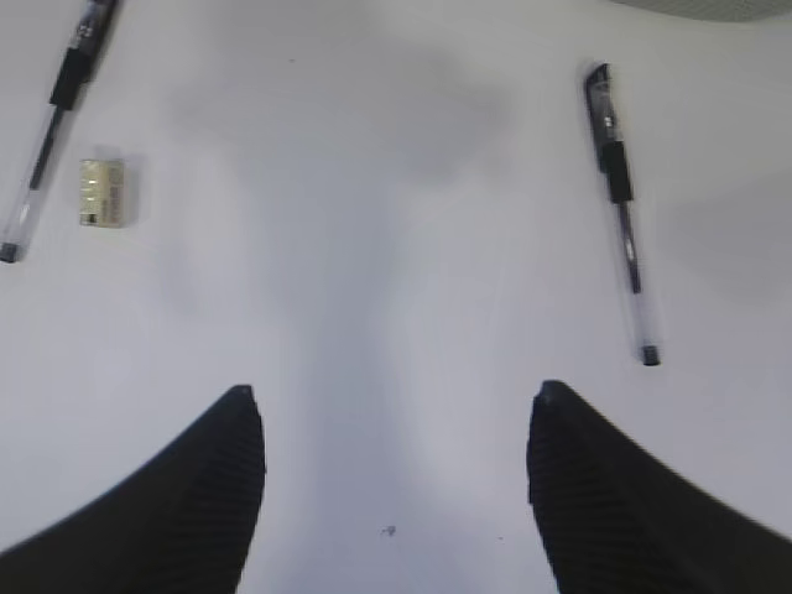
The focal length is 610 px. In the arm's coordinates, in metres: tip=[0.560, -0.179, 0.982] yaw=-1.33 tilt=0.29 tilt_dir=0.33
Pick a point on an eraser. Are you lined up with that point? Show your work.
Eraser: at (103, 189)
Where the gripper would land: (394, 273)
Gap right in the picture ~ -0.139 m
Gap up in the picture ~ 0.041 m
Picture right, in the arm's axes = (cos(yaw), sin(yaw)) = (cos(-1.33), sin(-1.33)) = (0.238, -0.971)
Picture up, in the arm's axes = (-sin(yaw), cos(yaw)) = (0.971, 0.238)
Move = gap right * picture right + gap up * picture up = -0.139 * (0.238, -0.971) + 0.041 * (0.971, 0.238) = (0.007, 0.145) m
New position = tip + move = (0.560, -0.179) + (0.007, 0.145) = (0.567, -0.034) m
Length of the move = sqrt(0.007**2 + 0.145**2) = 0.145 m
Lined up (within 0.02 m)? 0.145 >= 0.02, so no
